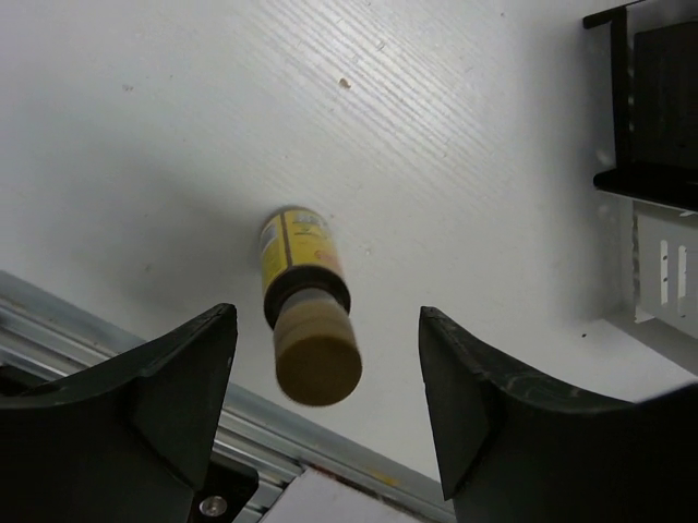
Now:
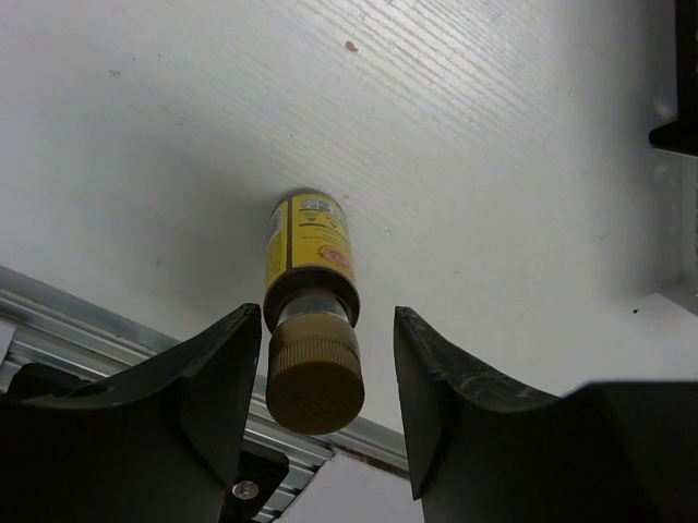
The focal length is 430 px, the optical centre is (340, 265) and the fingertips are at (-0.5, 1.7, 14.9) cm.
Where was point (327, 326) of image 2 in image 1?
[330, 311]
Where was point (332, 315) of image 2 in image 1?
[333, 303]
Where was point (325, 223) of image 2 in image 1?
[317, 234]
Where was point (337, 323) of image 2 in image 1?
[337, 310]
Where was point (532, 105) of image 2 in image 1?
[498, 146]
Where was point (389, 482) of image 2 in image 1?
[358, 500]
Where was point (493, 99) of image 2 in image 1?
[465, 138]
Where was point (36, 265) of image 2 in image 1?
[22, 266]
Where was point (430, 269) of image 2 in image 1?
[405, 287]
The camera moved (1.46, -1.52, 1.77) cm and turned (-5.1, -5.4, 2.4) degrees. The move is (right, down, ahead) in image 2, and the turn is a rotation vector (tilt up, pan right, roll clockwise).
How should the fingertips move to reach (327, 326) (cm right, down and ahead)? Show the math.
Same point in image 1: (330, 311)
Lens distortion: small
With the camera's turn undone = (330, 311) rotated by (5.1, 5.4, -2.4) degrees = (372, 272)
Shift in y = 272 − 326 = -54 px
Pixels from centre = 272 − 265 = 7 px
Depth = (focal length × move down − pixels from centre × move ahead) / shift = (430 × (-1.52) − 7 × 1.77) / (-54) = (-653.6 − 12.39) / (-54) = -665.99 / (-54) = 12.3 cm
Right of the camera = (x − centre x) × depth / focal length = (327 − 340) × 12.3 / 430 = -0.4 cm
Down from the camera = (y − centre y) × depth / focal length = (326 − 265) × 12.3 / 430 = 1.7 cm
Offset = (right, down, depth) − fingertips = (-0.4, 1.7, 12.3) − (-0.5, 1.7, 14.9) = (0.1, 0.0, -2.6) cm
Between the fingers? no
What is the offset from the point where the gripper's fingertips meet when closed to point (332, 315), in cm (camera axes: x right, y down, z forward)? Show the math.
Same point in image 1: (333, 303)
Lens distortion: small
With the camera's turn undone = (333, 303) rotated by (5.1, 5.4, -2.4) degrees = (374, 264)
Shift in y = 264 − 315 = -51 px
Pixels from centre = 264 − 265 = -1 px
Depth = (focal length × move down − pixels from centre × move ahead) / shift = (430 × (-1.52) − (-1) × 1.77) / (-51) = (-653.6 − (-1.77)) / (-51) = -651.83 / (-51) = 12.8 cm
Right of the camera = (x − centre x) × depth / focal length = (332 − 340) × 12.8 / 430 = -0.2 cm
Down from the camera = (y − centre y) × depth / focal length = (315 − 265) × 12.8 / 430 = 1.5 cm
Offset = (right, down, depth) − fingertips = (-0.2, 1.5, 12.8) − (-0.5, 1.7, 14.9) = (0.3, -0.2, -2.1) cm
Between the fingers? maybe
